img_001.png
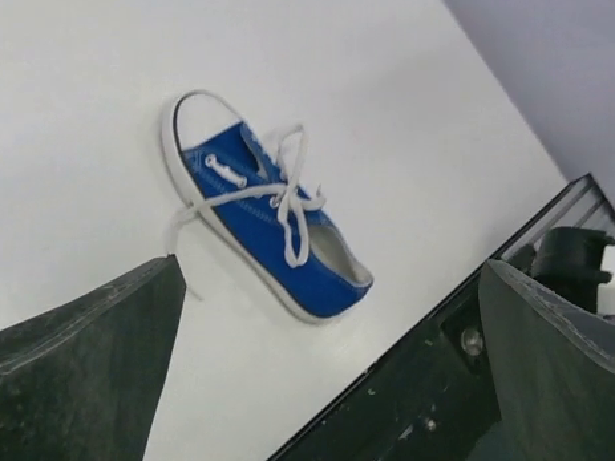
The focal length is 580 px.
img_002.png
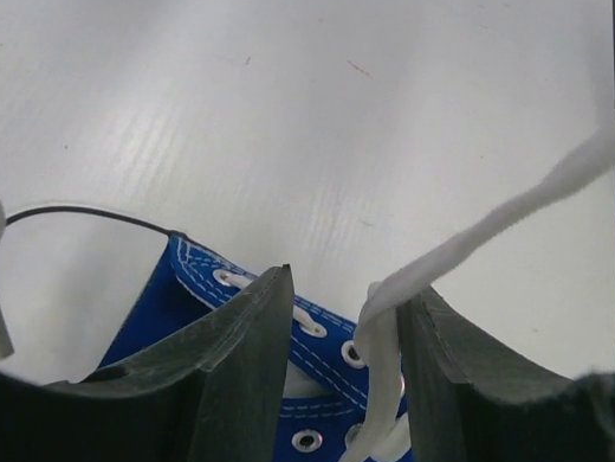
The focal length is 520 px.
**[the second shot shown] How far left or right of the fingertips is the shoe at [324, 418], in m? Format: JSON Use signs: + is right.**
{"right_m": -0.007}

